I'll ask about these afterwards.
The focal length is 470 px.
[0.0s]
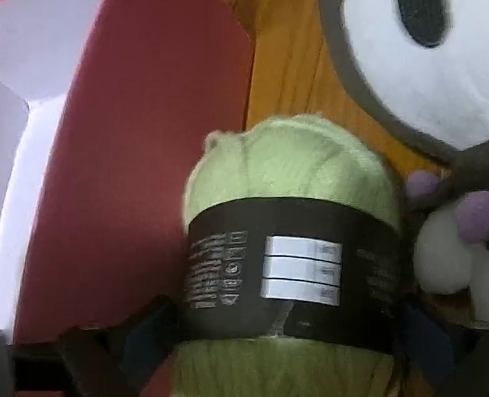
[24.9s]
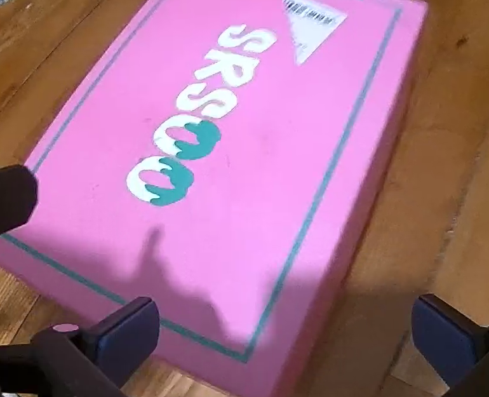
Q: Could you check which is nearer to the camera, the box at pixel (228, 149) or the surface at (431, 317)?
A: the surface at (431, 317)
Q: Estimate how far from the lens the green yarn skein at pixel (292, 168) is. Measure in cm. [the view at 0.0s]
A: 13.7 cm
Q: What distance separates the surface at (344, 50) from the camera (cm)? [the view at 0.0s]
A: 13.5 cm
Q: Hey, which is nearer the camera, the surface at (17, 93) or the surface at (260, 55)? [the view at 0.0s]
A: the surface at (260, 55)
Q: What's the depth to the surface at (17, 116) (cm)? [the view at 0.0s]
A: 32.8 cm
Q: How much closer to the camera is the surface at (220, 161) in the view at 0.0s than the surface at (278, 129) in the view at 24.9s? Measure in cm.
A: 11.5 cm
